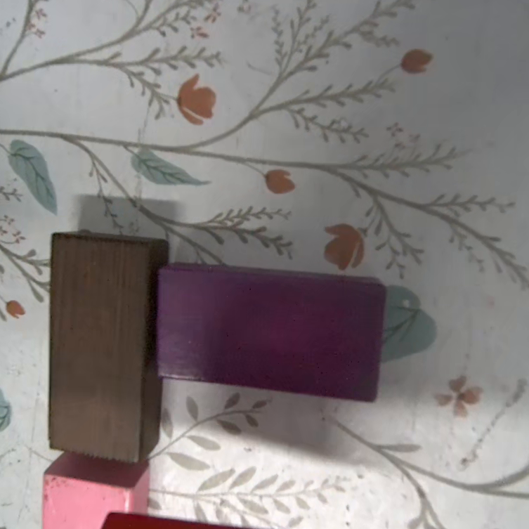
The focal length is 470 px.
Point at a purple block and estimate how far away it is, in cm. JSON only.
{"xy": [263, 329], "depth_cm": 12.3}
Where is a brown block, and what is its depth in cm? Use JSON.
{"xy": [103, 270], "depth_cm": 12.8}
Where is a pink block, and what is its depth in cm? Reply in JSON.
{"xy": [94, 487], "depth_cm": 13.8}
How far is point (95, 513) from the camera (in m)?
0.139
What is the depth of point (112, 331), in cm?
13.0
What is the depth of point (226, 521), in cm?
14.8
